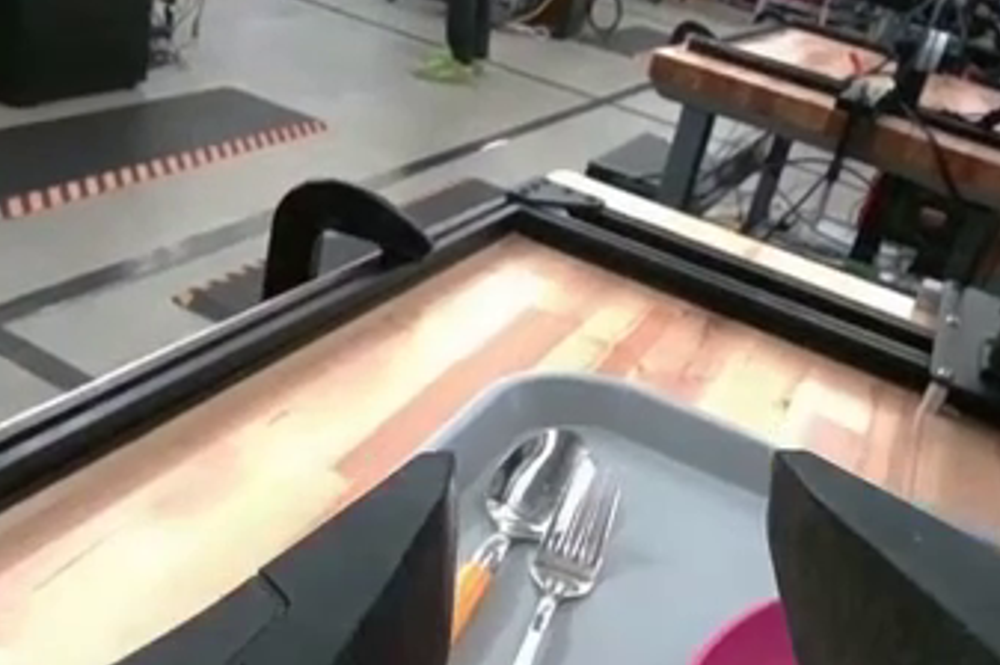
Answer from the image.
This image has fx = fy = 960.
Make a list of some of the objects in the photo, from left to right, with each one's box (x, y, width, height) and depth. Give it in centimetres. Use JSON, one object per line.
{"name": "black floor mat", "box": [175, 181, 329, 140], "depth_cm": 227.4}
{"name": "spoon with orange handle", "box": [451, 428, 140, 216], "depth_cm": 40.2}

